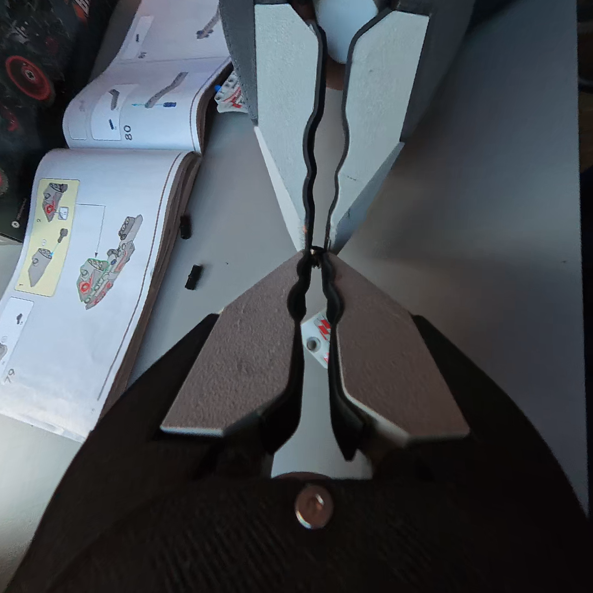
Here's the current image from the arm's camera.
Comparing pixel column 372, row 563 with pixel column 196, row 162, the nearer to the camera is pixel column 372, row 563.
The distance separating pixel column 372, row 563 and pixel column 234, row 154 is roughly 9.2 in.
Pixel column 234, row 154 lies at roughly 8.8 in from the camera.
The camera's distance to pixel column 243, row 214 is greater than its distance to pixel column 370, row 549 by 6.4 in.
